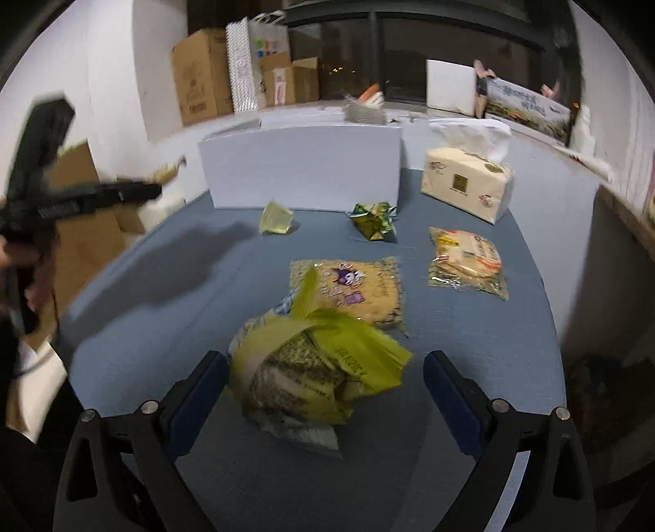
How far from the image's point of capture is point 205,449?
12.4cm

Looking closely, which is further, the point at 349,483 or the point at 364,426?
the point at 364,426

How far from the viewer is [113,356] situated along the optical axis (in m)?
0.173

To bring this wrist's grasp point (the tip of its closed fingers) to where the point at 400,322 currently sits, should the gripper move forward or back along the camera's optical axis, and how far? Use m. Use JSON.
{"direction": "forward", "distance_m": 0.058}

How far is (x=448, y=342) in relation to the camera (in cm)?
17.4

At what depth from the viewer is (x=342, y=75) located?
78.2cm

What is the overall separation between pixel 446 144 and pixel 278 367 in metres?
0.395

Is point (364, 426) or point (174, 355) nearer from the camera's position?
point (364, 426)

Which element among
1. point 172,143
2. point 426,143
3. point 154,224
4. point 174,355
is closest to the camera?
point 174,355

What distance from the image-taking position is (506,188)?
10.21 inches

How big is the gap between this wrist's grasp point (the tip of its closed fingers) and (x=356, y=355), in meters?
0.028

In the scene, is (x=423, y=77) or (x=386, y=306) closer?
(x=386, y=306)

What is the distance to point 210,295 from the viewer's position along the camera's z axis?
227 mm

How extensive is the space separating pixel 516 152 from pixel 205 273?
1.861 feet

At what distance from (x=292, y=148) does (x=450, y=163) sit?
222 mm

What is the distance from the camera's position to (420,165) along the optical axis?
45.3 centimetres

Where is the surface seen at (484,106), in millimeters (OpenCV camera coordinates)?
(456, -499, 468)

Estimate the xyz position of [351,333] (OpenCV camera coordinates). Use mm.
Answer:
(13, 22, 108)

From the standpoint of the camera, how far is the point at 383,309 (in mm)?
177

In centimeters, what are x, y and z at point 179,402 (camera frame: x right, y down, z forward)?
(-4.8, 4.0, 6.8)

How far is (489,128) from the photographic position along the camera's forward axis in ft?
0.800

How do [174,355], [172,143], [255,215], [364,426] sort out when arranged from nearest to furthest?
[364,426] → [174,355] → [255,215] → [172,143]

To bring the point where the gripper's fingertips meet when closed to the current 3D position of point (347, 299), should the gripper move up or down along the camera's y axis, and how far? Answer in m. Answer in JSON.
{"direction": "up", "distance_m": 0.024}

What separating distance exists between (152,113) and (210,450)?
42.48 inches

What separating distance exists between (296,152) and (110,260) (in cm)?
86.8

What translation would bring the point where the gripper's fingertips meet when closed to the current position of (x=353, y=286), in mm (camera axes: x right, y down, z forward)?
(23, -34, 67)

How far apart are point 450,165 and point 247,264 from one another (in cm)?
30.7
